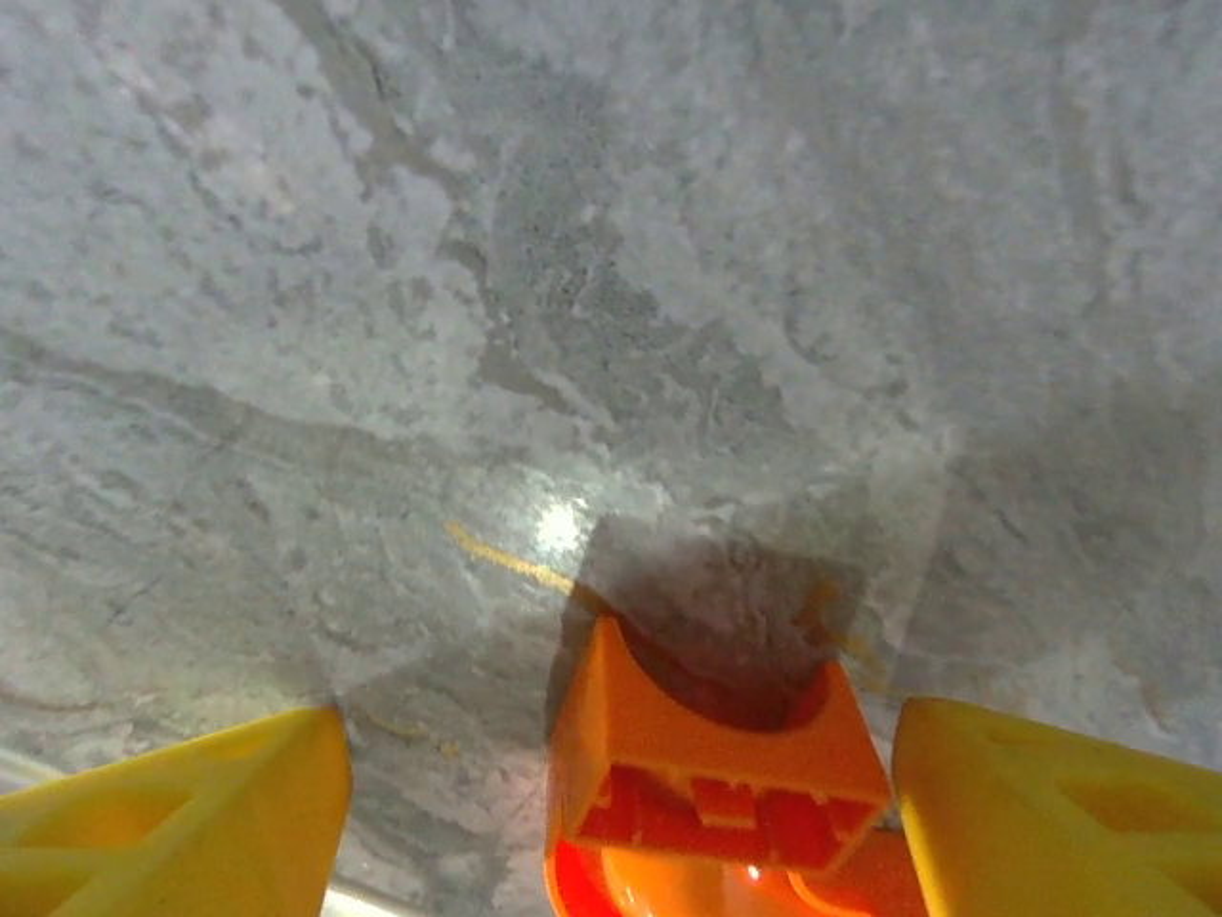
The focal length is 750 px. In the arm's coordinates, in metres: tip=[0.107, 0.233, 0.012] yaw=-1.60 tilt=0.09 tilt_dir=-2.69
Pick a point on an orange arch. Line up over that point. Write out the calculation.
Orange arch: pixel (716, 761)
Where the gripper would land: (621, 741)
Error right in the image ≈ 0.009 m
Error up in the image ≈ 0.014 m, ignoring height (the point only appears below the landing spot because of the viewpoint)
Image right, in the arm's axes = (cos(yaw), sin(yaw)) = (cos(-1.60), sin(-1.60)) = (-0.029, -1.000)
Image up, in the arm's axes = (-sin(yaw), cos(yaw)) = (1.000, -0.029)
Move = error right * image right + error up * image up = 0.009 * (-0.029, -1.000) + 0.014 * (1.000, -0.029) = (0.014, -0.009) m
Target = tip + move = (0.107, 0.233) + (0.014, -0.009) = (0.121, 0.224) m
Distance to move = sqrt(0.014^2 + (-0.009)^2) = 0.017 m
Already lined up (within 0.02 m)? 0.017 < 0.02, so yes
